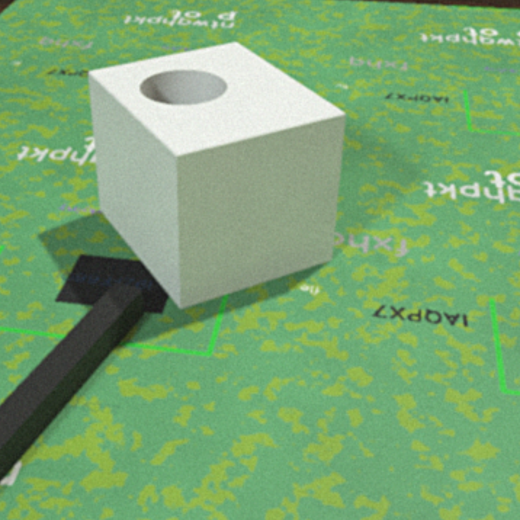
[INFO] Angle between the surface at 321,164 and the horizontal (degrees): 90 deg
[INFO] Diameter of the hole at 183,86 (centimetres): 3cm
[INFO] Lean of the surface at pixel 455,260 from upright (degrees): 90 deg
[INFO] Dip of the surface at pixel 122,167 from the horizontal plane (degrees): 90 deg
